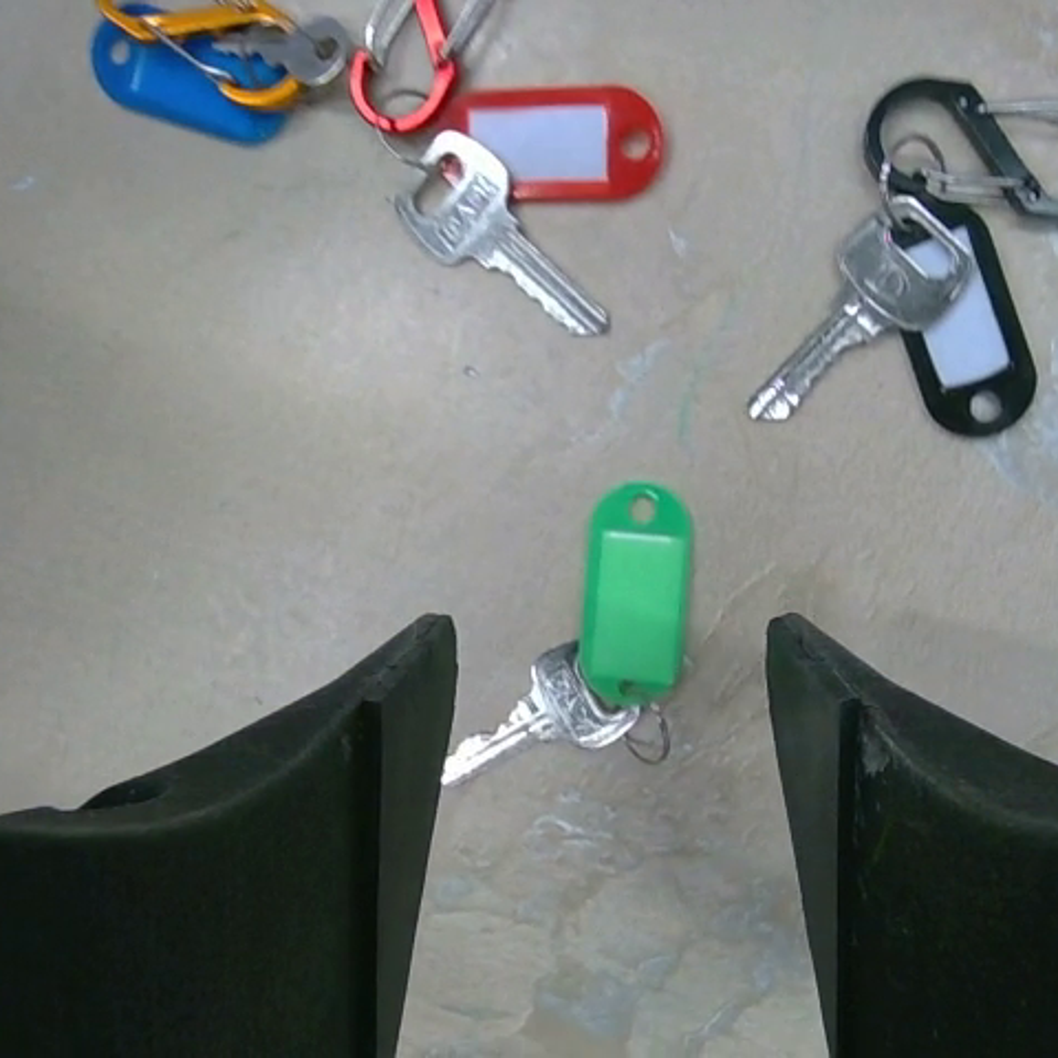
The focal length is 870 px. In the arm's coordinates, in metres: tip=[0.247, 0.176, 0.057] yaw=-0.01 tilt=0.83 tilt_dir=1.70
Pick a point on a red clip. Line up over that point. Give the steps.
Red clip: at (404, 122)
Spot straight below the gripper: (640, 600)
Offset right in the image ≈ -0.049 m
Offset up in the image ≈ 0.102 m
Image right, in the arm's axes = (cos(yaw), sin(yaw)) = (cos(-0.01), sin(-0.01)) = (1.000, -0.010)
Image up, in the arm's axes = (-sin(yaw), cos(yaw)) = (0.010, 1.000)
Move = offset right × image right + offset up × image up = -0.049 × (1.000, -0.010) + 0.102 × (0.010, 1.000) = (-0.048, 0.102) m
Target = tip + move = (0.247, 0.176) + (-0.048, 0.102) = (0.199, 0.278) m
Distance to move = √((-0.048)² + 0.102²) = 0.113 m
Lined up to begin with (within 0.02 m)? 0.113 ≥ 0.02, so no
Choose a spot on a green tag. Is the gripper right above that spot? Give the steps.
Green tag: at (638, 534)
Spot straight below the gripper: (640, 600)
Offset right in the image ≈ 0.000 m
Offset up in the image ≈ 0.014 m
Image right, in the arm's axes = (cos(yaw), sin(yaw)) = (cos(-0.01), sin(-0.01)) = (1.000, -0.010)
Image up, in the arm's axes = (-sin(yaw), cos(yaw)) = (0.010, 1.000)
Move = offset right × image right + offset up × image up = 0.000 × (1.000, -0.010) + 0.014 × (0.010, 1.000) = (0.000, 0.014) m
Target = tip + move = (0.247, 0.176) + (0.000, 0.014) = (0.247, 0.190) m
Distance to move = √(0.000² + 0.014²) = 0.014 m
Lined up (within 0.02 m)? 0.014 < 0.02, so yes
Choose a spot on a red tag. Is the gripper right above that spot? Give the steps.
Red tag: at (589, 142)
Spot straight below the gripper: (640, 600)
Offset right in the image ≈ -0.010 m
Offset up in the image ≈ 0.096 m
Image right, in the arm's axes = (cos(yaw), sin(yaw)) = (cos(-0.01), sin(-0.01)) = (1.000, -0.010)
Image up, in the arm's axes = (-sin(yaw), cos(yaw)) = (0.010, 1.000)
Move = offset right × image right + offset up × image up = -0.010 × (1.000, -0.010) + 0.096 × (0.010, 1.000) = (-0.009, 0.096) m
Target = tip + move = (0.247, 0.176) + (-0.009, 0.096) = (0.238, 0.272) m
Distance to move = √((-0.009)² + 0.096²) = 0.096 m
Lined up (within 0.02 m)? 0.096 ≥ 0.02, so no
